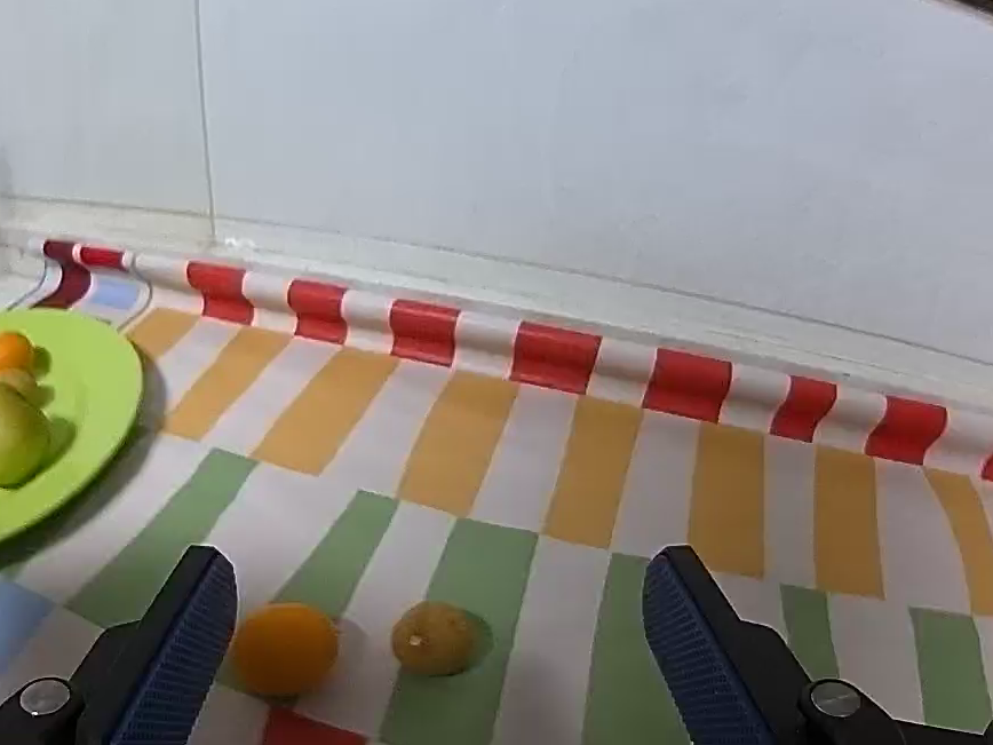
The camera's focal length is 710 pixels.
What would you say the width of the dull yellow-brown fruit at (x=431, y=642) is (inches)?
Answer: ~1.2 in.
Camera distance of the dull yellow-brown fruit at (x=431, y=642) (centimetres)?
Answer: ~22.7 cm.
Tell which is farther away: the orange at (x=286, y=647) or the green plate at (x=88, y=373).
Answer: The green plate.
